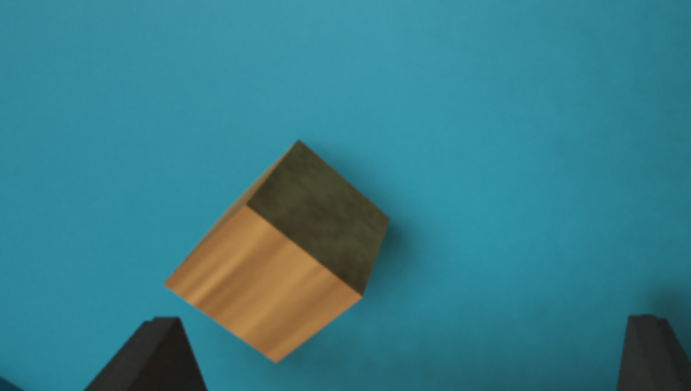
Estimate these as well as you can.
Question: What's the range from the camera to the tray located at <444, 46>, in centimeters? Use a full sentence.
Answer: Seen from the camera, the tray located at <444, 46> lies at a depth of 9.8 centimeters.

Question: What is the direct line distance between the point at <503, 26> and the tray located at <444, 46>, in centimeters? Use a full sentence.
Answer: The point at <503, 26> and the tray located at <444, 46> are 1.2 centimeters apart.

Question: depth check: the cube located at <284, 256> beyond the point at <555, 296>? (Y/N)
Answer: N

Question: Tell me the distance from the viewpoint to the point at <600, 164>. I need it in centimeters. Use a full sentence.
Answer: The range from the camera to the point at <600, 164> is 10.1 centimeters.

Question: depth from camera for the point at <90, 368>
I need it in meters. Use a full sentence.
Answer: The camera is separated from the point at <90, 368> by 0.172 meters.

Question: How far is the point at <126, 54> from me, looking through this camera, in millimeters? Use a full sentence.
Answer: The point at <126, 54> lies at roughly 117 millimeters from the camera.

